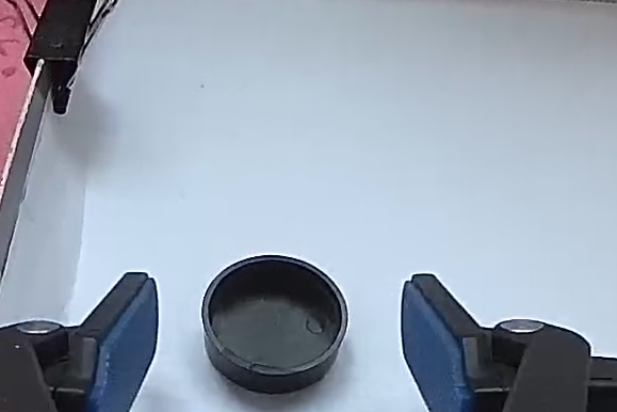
Give a pixel on a black round cap, and its distance along the optical axis in meters. Answer in JSON. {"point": [276, 326], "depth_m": 0.19}
